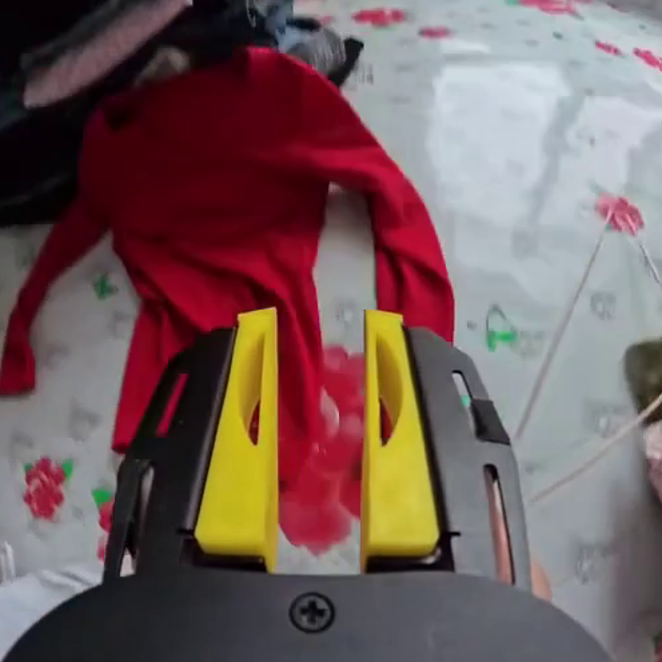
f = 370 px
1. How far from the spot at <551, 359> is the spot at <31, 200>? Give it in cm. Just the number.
86.7
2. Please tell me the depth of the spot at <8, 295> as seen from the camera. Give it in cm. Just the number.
49.5
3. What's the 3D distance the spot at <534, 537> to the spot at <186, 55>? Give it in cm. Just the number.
65.7
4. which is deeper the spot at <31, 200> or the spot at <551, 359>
spot at <31, 200>
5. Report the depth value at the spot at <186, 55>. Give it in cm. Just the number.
37.5
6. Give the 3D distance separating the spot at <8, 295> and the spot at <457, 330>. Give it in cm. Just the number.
70.1
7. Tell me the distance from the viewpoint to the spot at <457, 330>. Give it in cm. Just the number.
38.1
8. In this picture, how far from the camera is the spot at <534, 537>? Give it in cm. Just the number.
28.6
